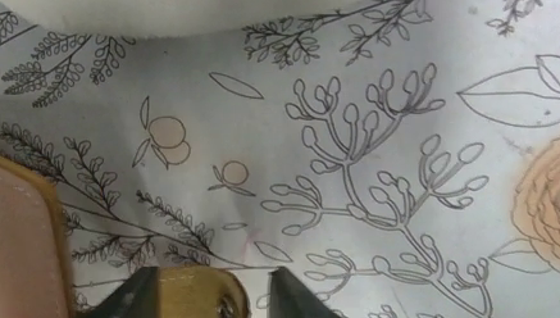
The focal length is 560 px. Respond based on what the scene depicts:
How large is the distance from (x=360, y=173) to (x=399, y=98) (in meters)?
0.02

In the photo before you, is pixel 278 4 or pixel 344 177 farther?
pixel 344 177

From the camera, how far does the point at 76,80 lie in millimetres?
137

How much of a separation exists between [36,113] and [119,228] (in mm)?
39

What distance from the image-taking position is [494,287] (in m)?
0.15

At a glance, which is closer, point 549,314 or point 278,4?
point 278,4

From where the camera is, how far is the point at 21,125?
0.14 metres

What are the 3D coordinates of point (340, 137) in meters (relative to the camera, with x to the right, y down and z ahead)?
(0.014, -0.005, 0.140)

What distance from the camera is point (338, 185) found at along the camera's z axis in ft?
0.48

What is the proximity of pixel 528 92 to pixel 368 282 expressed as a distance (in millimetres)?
62

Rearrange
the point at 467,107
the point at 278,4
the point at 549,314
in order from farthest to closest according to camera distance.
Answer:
1. the point at 549,314
2. the point at 467,107
3. the point at 278,4

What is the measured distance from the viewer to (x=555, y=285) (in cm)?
15.4

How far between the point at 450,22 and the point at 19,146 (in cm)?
11.2

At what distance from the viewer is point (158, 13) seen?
110mm

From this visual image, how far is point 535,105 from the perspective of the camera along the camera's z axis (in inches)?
5.34

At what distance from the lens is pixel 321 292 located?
0.520ft

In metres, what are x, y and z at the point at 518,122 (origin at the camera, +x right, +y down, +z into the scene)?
(0.055, -0.008, 0.137)

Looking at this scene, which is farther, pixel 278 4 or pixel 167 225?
pixel 167 225

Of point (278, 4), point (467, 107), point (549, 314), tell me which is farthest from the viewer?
point (549, 314)

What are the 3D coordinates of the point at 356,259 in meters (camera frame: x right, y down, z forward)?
(0.021, 0.028, 0.154)

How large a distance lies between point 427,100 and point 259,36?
42mm

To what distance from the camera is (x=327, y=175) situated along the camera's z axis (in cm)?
14.4

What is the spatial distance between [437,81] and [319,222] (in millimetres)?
46
